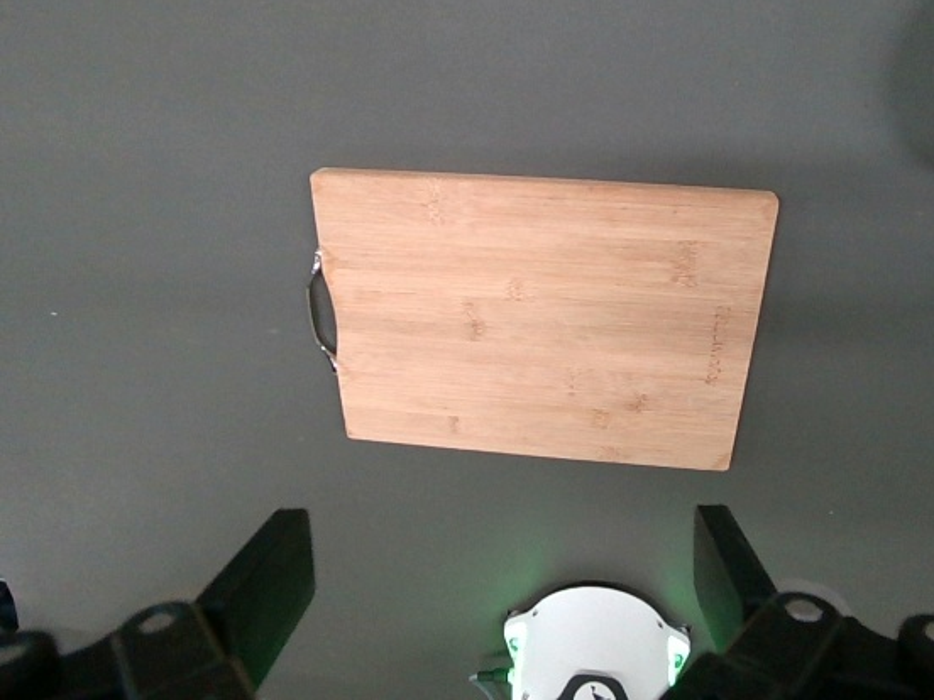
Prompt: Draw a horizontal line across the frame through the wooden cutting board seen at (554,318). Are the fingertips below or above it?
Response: The fingertips appear below the wooden cutting board seen at (554,318) in the frame.

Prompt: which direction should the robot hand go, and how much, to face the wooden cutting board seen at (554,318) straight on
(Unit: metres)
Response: You'd go 0.015 meters to the right and 0.019 meters up.

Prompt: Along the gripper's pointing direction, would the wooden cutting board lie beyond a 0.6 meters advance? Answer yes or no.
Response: No

